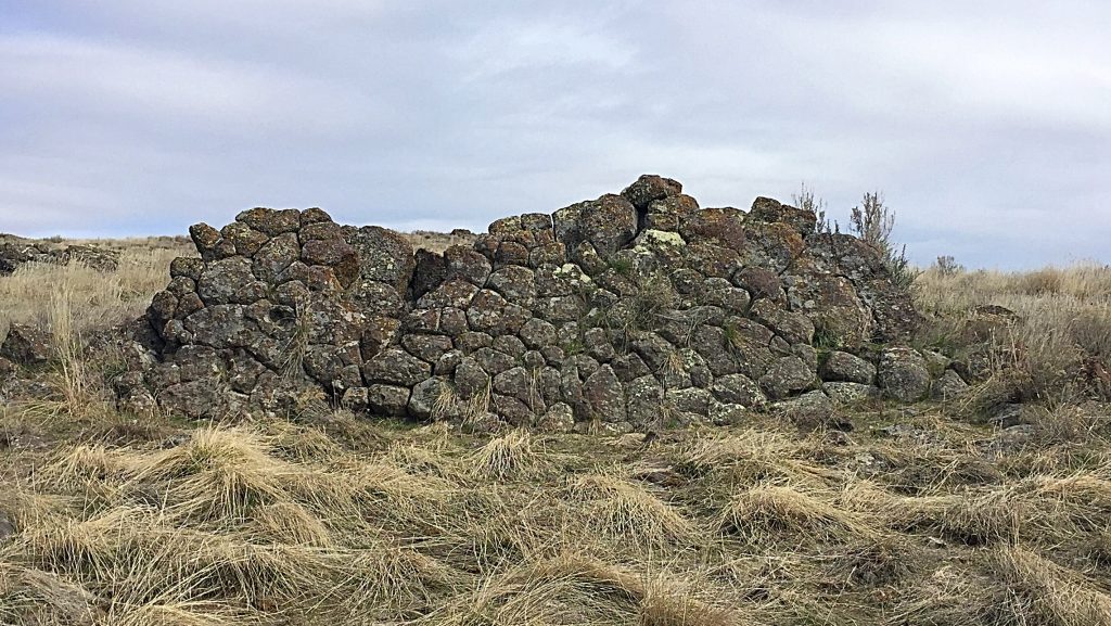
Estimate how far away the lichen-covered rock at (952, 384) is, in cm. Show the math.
Edges: (933, 397), (957, 373)
True size ≈ 30.3 cm
Size in pixels = √((957 - 933)² + (397 - 373)²) = 34 px
Focal length ≈ 840 px
Depth = focal length × true size / size in pixels = 840 × 30.3 / 34 = 748.6 cm
